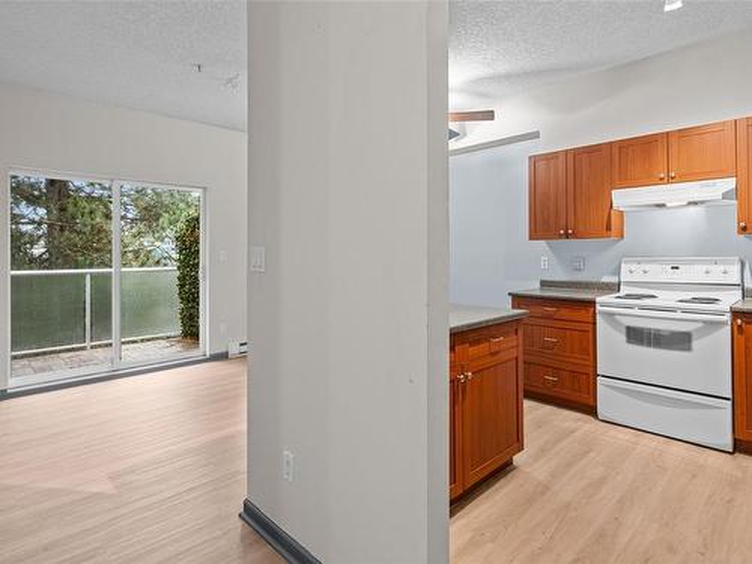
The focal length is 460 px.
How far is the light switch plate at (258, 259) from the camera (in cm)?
198.8
